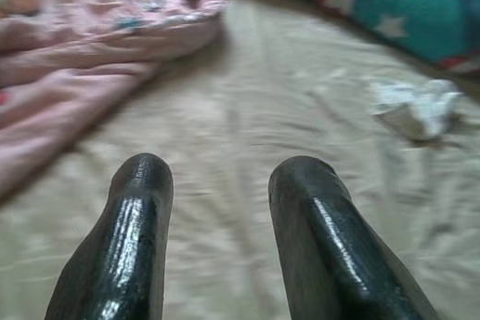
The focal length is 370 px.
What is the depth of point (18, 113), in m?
0.470
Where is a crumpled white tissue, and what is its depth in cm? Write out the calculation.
Location: (416, 108)
Edge pixels: (371, 111), (454, 110)
Span in the image = sqrt((454 - 371)^2 + (111 - 110)^2) = 83 px
Physical span ≈ 14.7 cm
Distance = focal length * physical span / span in the image = 370 * 14.7 / 83 = 65.5 cm
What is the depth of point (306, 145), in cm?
56.1
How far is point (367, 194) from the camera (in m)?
0.500
